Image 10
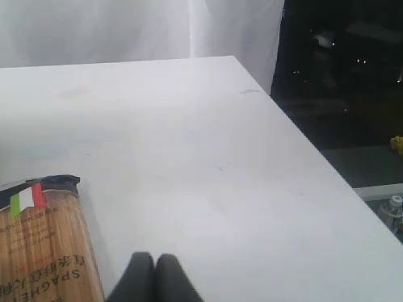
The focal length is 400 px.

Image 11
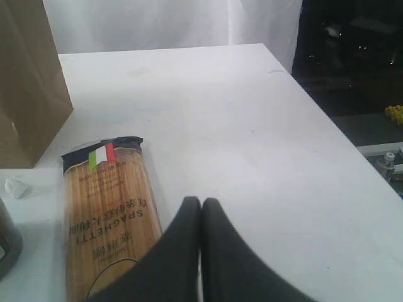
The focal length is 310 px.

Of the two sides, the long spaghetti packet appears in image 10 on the left.
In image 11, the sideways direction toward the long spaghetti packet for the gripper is left.
